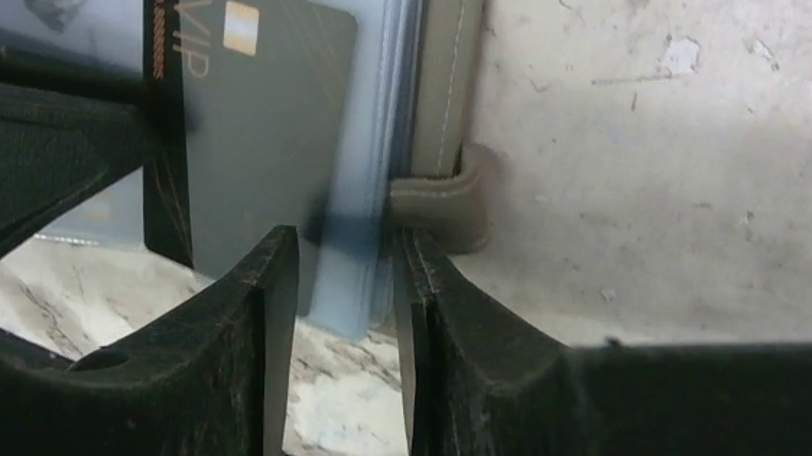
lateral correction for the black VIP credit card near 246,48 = 23 millimetres to the left
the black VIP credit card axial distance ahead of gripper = 31 millimetres
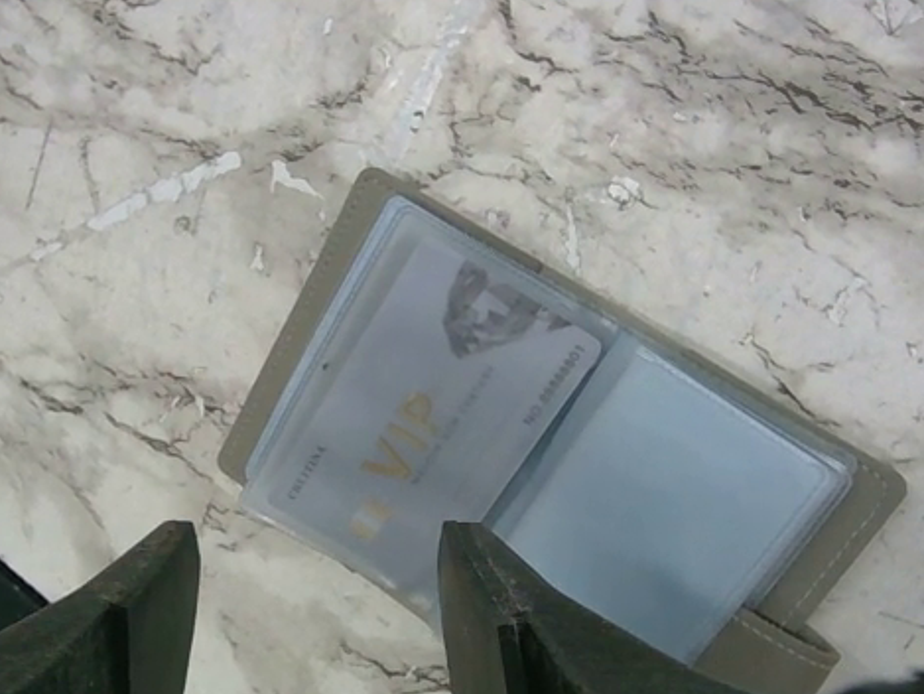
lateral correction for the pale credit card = 34 millimetres to the right
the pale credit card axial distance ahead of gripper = 73 millimetres
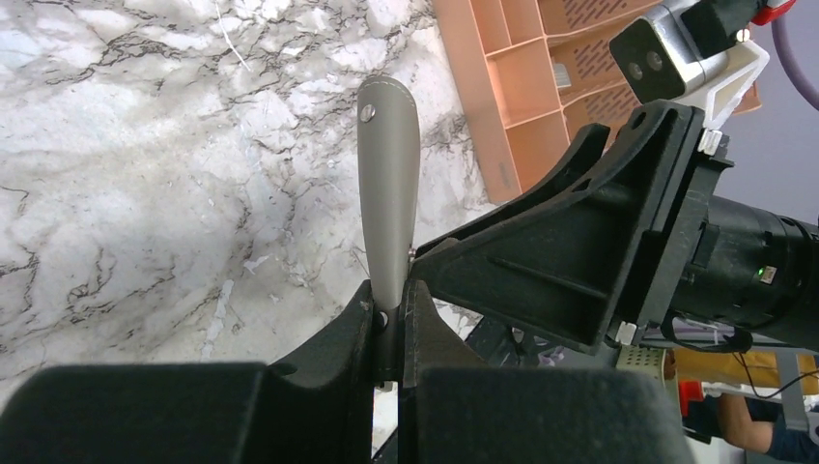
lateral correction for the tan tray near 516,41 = 127 millimetres to the right
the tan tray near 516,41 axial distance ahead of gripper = 390 millimetres
